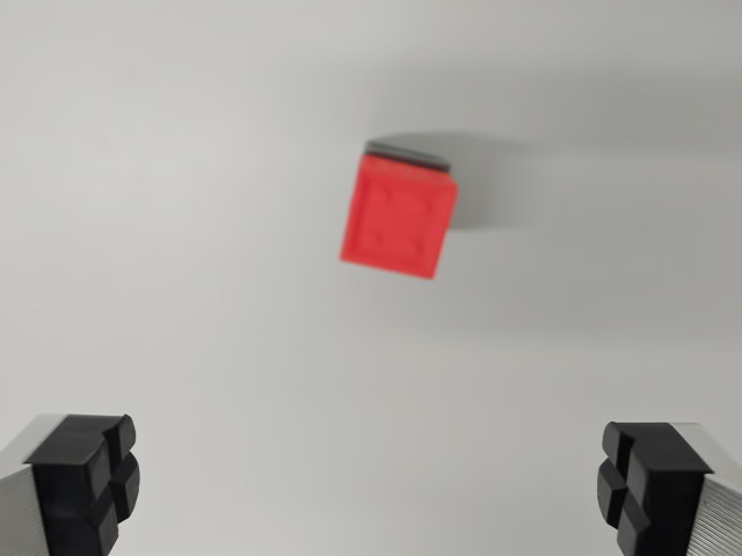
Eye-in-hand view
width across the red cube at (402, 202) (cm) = 5.4
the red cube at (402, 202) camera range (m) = 0.315
